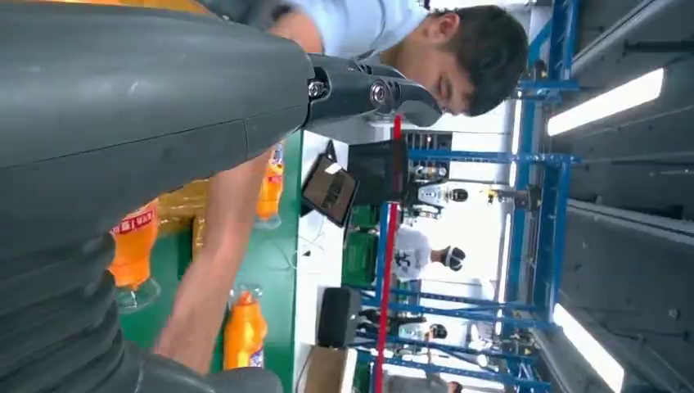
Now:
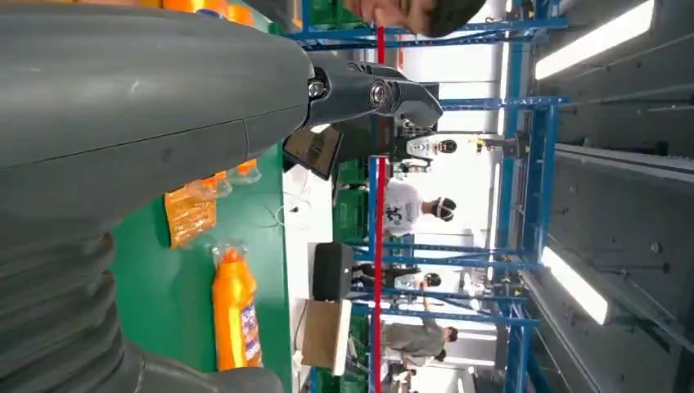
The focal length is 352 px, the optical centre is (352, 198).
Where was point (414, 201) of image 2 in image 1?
[423, 248]
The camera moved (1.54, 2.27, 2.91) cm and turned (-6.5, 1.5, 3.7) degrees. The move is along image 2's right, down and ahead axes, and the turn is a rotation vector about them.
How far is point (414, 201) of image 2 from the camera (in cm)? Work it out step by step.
In image 1: (423, 248)
Lens distortion: small
Corrected for the turn = (423, 248) rotated by (6.5, -1.5, -3.7) degrees = (415, 203)
Disparity in y = 203 - 201 = 2 px, too small to triangulate
Depth by eye ~ 282.8 cm
